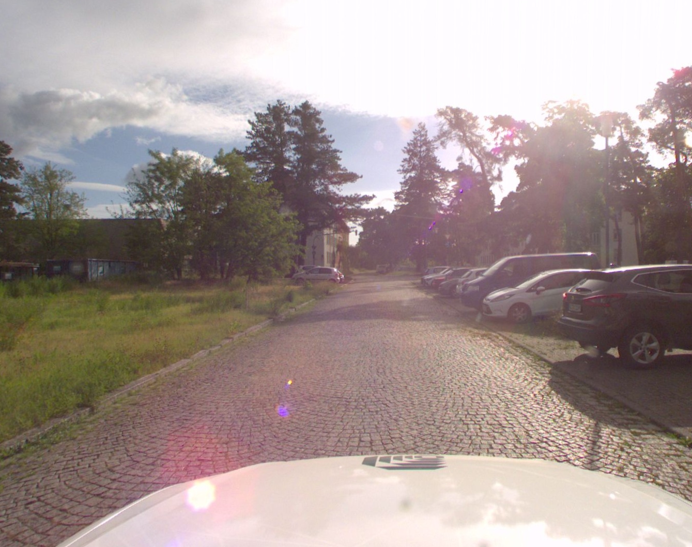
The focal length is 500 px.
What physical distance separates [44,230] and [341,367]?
7229 centimetres

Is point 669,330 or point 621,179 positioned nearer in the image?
point 669,330

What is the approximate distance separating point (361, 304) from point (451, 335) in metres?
9.16

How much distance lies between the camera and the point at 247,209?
40955mm

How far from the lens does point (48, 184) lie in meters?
63.2

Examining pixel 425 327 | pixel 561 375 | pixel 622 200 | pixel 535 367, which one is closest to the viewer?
pixel 561 375

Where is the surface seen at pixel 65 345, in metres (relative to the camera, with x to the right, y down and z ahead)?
(-5.52, 1.41, 10.72)

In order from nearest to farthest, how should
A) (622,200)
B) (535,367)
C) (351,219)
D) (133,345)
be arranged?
(535,367) → (133,345) → (351,219) → (622,200)

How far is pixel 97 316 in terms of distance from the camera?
15.4 meters

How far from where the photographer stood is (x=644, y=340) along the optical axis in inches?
286

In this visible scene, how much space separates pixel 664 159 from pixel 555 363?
65286 millimetres

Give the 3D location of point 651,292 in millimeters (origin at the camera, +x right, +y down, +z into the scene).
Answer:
(4693, 284, 7213)

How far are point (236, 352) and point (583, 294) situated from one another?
628cm

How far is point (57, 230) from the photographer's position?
66.5 meters

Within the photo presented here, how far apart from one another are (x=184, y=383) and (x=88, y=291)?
19.7 meters

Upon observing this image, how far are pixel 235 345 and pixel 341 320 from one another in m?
4.21

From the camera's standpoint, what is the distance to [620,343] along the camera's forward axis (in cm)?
726

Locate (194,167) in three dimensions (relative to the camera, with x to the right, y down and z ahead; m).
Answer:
(-11.21, -7.93, 39.13)

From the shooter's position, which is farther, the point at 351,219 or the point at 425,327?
the point at 351,219

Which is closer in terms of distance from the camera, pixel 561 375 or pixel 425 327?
pixel 561 375

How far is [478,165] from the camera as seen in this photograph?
190 feet

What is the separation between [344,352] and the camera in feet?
29.5

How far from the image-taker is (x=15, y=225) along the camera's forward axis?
60294 millimetres
